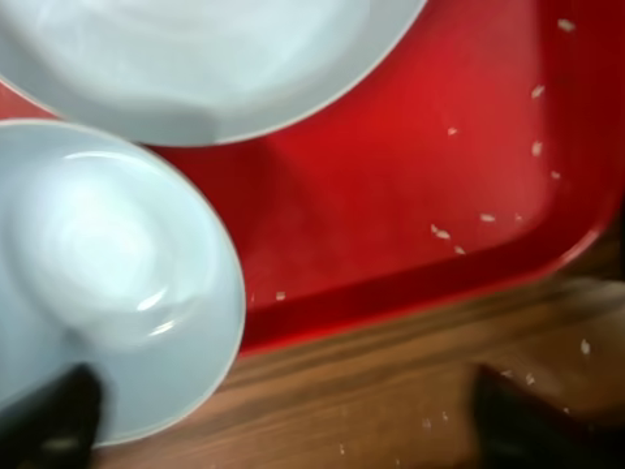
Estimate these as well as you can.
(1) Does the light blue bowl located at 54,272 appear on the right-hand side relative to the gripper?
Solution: No
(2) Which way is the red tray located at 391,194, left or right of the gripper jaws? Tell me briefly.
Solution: right
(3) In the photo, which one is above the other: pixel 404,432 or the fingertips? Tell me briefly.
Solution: In the photo, the fingertips are above pixel 404,432.
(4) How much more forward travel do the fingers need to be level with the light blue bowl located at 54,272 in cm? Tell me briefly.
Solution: 7.9 cm more.
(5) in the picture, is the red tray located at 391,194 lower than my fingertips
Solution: No.
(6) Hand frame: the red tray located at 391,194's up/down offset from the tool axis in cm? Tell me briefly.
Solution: Shift 0.7 cm up to line up.
